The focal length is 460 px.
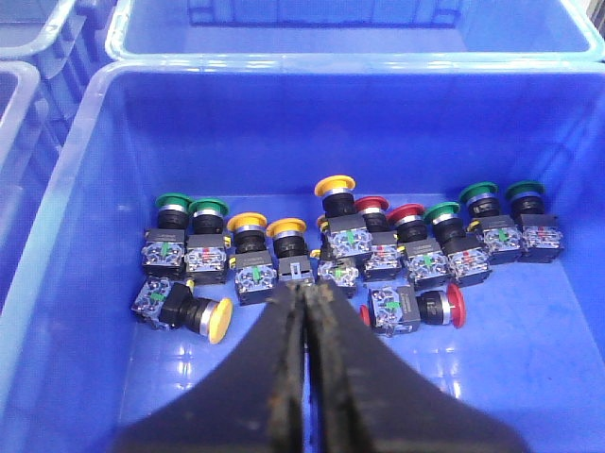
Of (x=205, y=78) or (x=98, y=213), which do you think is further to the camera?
(x=205, y=78)

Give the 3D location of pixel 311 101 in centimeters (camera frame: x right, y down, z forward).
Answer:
(0.7, -8.7, 38.6)

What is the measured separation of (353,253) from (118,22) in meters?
0.28

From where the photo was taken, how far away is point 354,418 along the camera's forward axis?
0.06 metres

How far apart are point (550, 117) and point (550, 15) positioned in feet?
0.38

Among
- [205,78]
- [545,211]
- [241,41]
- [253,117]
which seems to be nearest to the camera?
[205,78]

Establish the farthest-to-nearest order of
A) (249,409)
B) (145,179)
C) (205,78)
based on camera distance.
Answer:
(145,179) → (205,78) → (249,409)

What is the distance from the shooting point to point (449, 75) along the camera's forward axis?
1.223 ft

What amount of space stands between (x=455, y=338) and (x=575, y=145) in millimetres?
207

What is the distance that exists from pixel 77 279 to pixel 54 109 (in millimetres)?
172

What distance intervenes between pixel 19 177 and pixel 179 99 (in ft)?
0.42

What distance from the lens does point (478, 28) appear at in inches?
24.00

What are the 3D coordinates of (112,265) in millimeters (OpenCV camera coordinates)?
(-143, 45, 350)

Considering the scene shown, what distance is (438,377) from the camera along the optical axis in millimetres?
383

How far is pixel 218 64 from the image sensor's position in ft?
1.20

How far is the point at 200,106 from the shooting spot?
0.38 meters

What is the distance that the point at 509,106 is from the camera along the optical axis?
0.40 meters

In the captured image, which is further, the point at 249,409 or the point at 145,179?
the point at 145,179

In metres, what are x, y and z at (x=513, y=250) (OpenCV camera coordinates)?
(0.193, 0.041, 0.428)

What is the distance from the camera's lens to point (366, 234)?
1.300 ft

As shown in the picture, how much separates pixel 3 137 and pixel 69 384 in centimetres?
16.8

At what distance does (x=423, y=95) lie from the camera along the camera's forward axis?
387 mm
